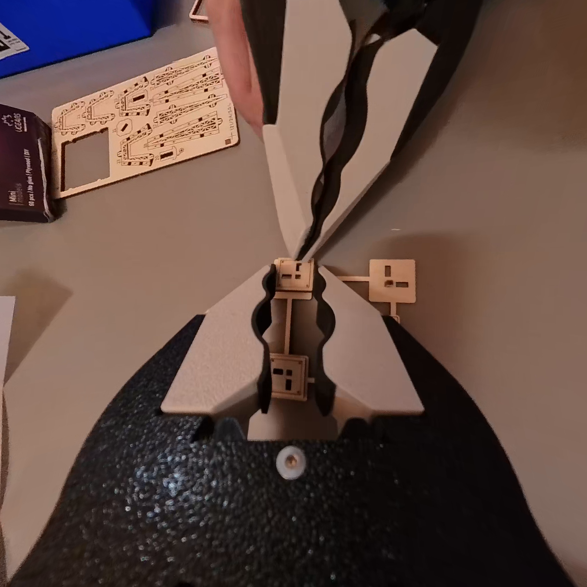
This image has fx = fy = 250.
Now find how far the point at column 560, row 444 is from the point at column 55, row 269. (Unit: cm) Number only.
33.8

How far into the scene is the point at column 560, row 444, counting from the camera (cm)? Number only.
11.9

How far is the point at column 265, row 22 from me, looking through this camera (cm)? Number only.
7.9

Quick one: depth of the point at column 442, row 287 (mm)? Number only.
140

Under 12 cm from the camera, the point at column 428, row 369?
Yes.

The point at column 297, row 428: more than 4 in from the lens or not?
Yes.

